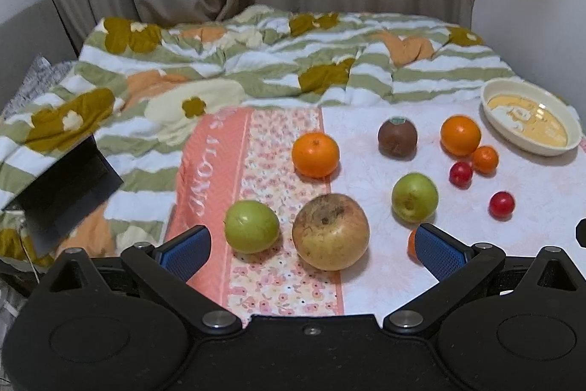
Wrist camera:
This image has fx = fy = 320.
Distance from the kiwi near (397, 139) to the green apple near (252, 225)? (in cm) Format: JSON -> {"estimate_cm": 21.2}
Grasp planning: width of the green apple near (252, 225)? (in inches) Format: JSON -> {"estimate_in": 2.1}
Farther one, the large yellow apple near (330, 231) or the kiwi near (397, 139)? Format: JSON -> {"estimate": "kiwi"}
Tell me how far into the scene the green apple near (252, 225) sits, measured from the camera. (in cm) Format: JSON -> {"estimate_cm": 29.2}
